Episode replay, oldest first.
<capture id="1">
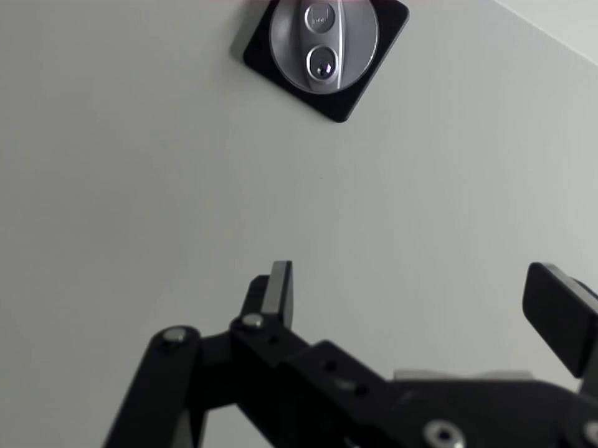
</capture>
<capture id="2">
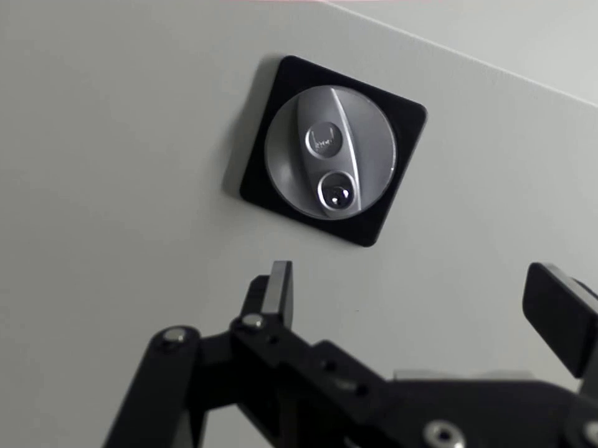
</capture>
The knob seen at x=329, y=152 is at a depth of twenty-six centimetres.
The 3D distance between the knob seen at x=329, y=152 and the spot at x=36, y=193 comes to twenty centimetres.
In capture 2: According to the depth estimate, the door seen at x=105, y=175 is twenty-nine centimetres from the camera.
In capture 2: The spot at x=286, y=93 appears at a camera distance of twenty-six centimetres.
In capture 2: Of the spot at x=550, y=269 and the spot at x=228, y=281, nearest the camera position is the spot at x=550, y=269.
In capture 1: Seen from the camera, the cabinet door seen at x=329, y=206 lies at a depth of thirty-four centimetres.
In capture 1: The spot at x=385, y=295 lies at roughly thirty-four centimetres from the camera.
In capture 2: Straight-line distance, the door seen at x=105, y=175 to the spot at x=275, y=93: thirteen centimetres.
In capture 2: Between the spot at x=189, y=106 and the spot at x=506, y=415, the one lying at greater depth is the spot at x=189, y=106.
